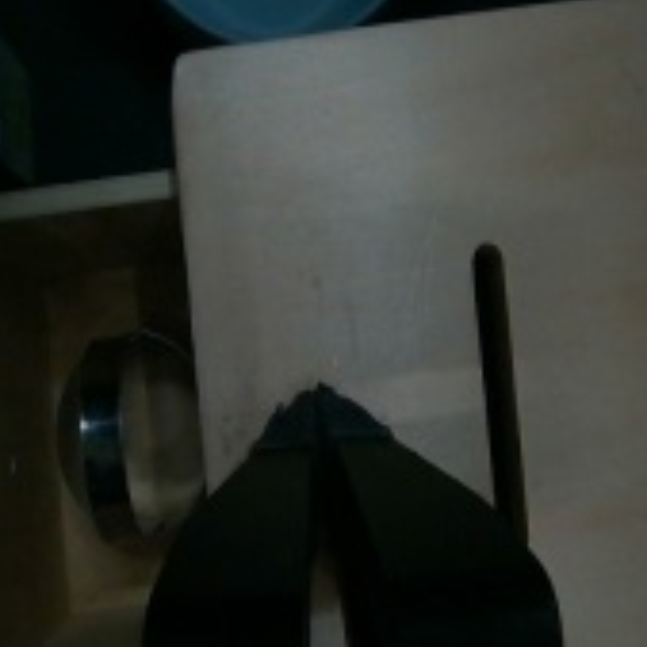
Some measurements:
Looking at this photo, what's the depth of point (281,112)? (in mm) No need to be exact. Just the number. 134
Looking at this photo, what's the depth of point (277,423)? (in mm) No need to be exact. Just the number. 123
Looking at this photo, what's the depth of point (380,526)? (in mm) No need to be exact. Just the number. 87
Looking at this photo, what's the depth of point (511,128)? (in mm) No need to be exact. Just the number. 142
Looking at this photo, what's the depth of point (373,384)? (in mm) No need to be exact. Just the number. 135
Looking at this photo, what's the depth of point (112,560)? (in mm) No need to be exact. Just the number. 226
